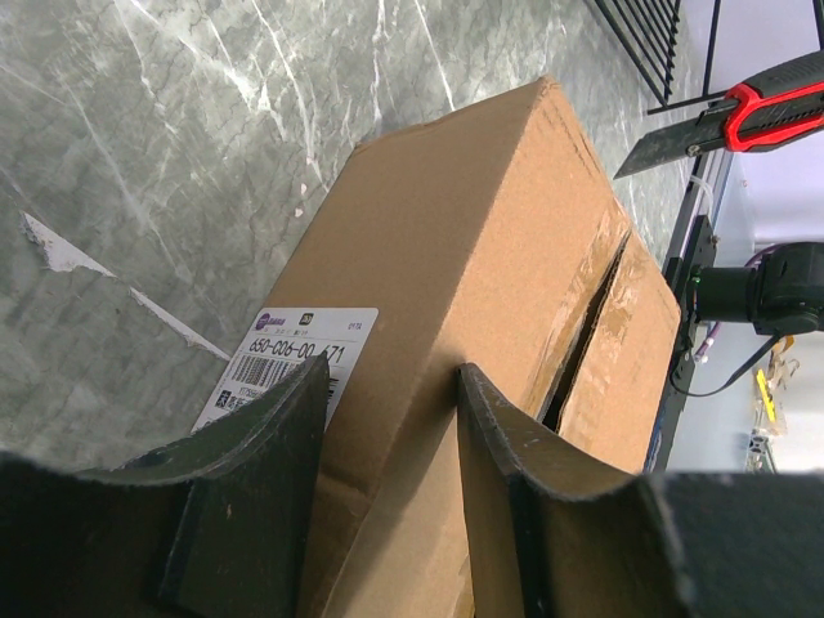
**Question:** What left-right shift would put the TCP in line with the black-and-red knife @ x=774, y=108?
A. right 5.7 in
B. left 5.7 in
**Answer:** A.

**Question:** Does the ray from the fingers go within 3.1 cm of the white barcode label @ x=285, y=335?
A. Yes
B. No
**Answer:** B.

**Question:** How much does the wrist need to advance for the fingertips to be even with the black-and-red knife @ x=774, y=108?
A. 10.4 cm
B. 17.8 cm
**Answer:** A.

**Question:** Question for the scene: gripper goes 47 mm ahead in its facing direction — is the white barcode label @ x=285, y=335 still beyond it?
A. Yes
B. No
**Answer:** B.

